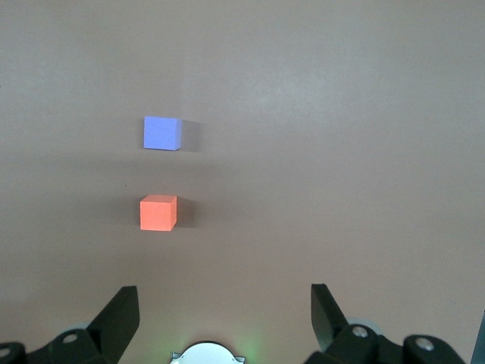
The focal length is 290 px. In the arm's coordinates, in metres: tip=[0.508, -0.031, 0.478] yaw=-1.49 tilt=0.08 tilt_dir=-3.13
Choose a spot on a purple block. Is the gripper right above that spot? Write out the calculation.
Purple block: pixel (163, 133)
Spot straight below the gripper: (238, 168)
Error right in the picture ≈ -0.142 m
Error up in the picture ≈ 0.076 m
Picture right, in the arm's axes = (cos(yaw), sin(yaw)) = (cos(-1.49), sin(-1.49)) = (0.081, -0.997)
Picture up, in the arm's axes = (-sin(yaw), cos(yaw)) = (0.997, 0.081)
Move = error right × picture right + error up × picture up = -0.142 × (0.081, -0.997) + 0.076 × (0.997, 0.081) = (0.064, 0.148) m
Target = tip + move = (0.508, -0.031) + (0.064, 0.148) = (0.572, 0.117) m
Length of the move = √(0.064² + 0.148²) = 0.161 m
Lined up (within 0.02 m)? 0.161 ≥ 0.02, so no
